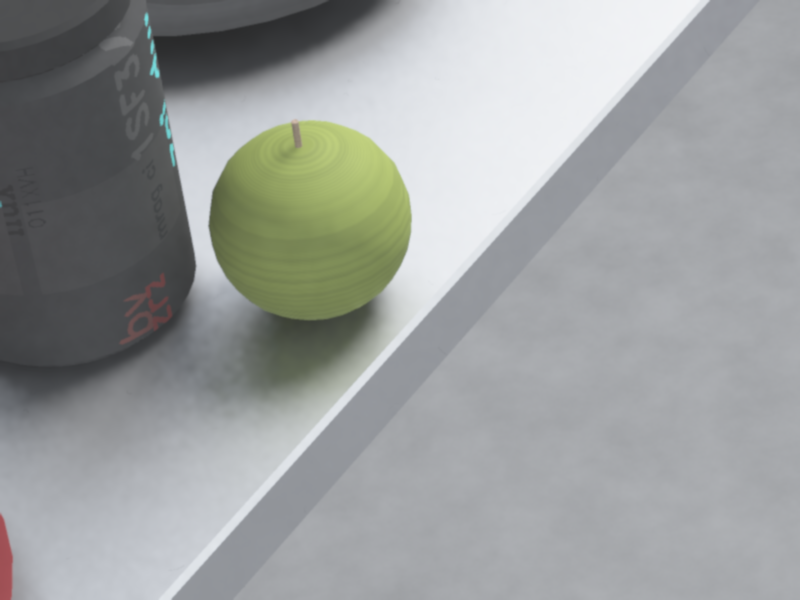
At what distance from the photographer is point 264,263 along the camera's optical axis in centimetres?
92.6

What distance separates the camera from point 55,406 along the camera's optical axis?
37.11 inches

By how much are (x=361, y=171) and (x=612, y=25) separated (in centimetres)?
18.7

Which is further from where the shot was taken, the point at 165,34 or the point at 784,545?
the point at 784,545

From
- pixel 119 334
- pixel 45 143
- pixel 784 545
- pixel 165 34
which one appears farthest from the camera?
pixel 784 545

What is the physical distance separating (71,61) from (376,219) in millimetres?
116

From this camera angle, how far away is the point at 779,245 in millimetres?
2398

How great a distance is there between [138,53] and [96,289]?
8.3 cm

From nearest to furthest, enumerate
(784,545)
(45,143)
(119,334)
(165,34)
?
(45,143)
(119,334)
(165,34)
(784,545)

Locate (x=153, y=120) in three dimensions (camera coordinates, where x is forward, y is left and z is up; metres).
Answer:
(0.922, 0.081, 0.059)

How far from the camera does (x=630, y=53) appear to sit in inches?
41.84

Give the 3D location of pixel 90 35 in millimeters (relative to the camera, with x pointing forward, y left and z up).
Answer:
(883, 98, 83)

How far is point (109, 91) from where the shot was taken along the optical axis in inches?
35.21

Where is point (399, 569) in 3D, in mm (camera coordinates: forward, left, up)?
(2151, 0, -207)

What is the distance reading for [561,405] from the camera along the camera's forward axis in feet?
7.458

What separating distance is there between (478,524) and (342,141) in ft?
4.156

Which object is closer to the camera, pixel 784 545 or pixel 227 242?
pixel 227 242

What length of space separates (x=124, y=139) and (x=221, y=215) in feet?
0.153

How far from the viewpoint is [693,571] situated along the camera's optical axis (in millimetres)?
2118

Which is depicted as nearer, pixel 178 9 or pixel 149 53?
pixel 149 53

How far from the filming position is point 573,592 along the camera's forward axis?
2.114 meters

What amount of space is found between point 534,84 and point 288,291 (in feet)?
0.560

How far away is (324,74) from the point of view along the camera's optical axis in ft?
3.519
